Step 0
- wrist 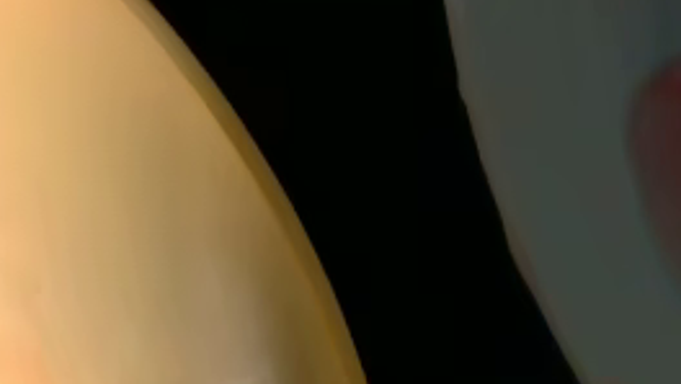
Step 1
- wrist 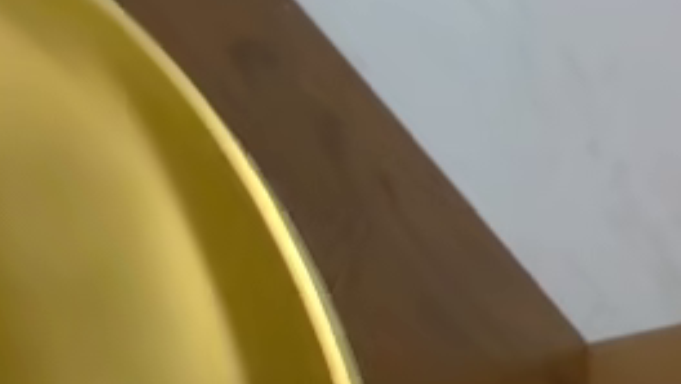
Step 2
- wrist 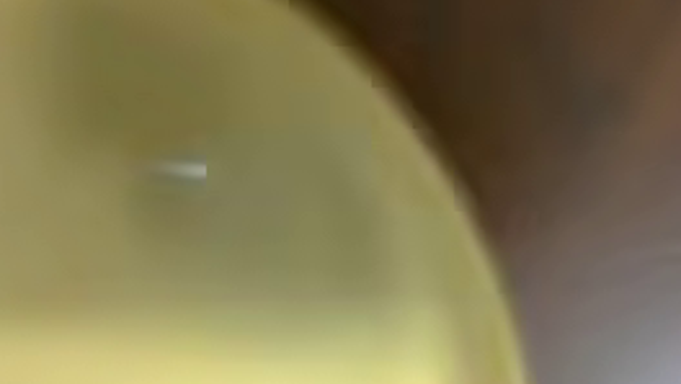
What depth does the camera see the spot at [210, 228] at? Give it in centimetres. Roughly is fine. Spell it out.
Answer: Fourteen centimetres.
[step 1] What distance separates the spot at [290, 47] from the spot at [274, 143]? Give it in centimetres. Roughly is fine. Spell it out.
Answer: Nine centimetres.
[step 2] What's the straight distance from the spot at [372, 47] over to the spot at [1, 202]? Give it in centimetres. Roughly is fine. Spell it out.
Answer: Seven centimetres.
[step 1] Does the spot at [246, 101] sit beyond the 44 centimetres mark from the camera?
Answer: Yep.
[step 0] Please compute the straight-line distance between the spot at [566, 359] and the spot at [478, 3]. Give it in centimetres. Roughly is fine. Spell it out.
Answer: Four centimetres.
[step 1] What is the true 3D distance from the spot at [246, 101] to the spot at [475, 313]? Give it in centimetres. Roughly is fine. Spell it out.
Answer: Thirty centimetres.
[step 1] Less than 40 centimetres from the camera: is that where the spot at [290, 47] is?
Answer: Nope.
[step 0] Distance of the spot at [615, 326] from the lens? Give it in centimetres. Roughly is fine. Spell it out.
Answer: Nine centimetres.
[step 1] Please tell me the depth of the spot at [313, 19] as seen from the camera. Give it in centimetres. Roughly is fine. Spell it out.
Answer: Sixty-six centimetres.
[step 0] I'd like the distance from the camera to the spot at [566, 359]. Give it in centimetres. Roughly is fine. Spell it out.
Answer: Nine centimetres.
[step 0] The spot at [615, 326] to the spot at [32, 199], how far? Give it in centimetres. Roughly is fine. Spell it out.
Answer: Seven centimetres.
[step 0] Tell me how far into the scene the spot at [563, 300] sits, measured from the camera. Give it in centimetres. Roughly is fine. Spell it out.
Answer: Nine centimetres.
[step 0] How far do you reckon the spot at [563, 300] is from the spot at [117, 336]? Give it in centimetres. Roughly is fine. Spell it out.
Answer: Five centimetres.
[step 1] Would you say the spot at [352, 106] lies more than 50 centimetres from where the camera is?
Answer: Yep.
